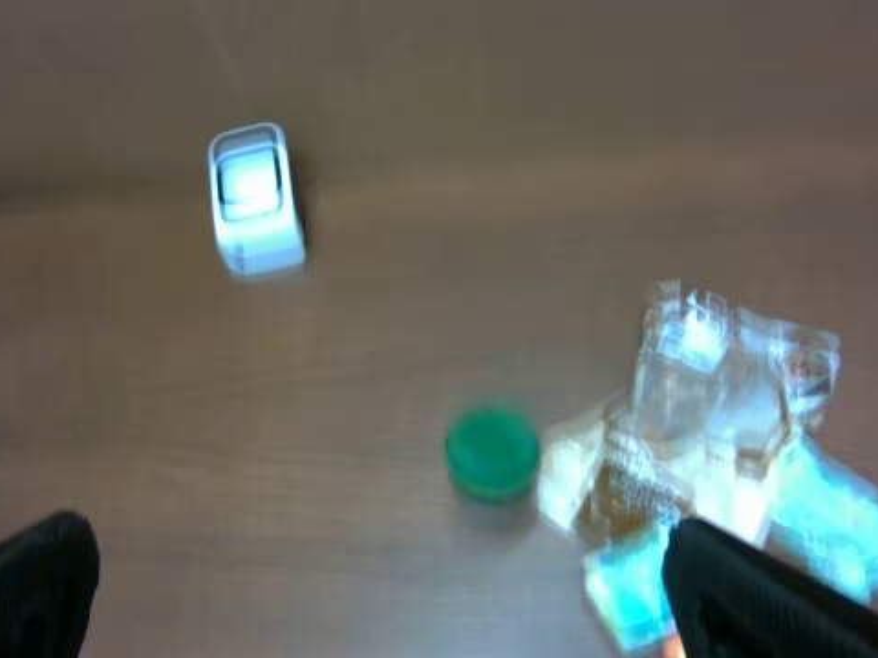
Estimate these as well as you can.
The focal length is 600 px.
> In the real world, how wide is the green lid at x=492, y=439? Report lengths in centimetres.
6.1 centimetres
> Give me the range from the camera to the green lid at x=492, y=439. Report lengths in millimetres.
409 millimetres
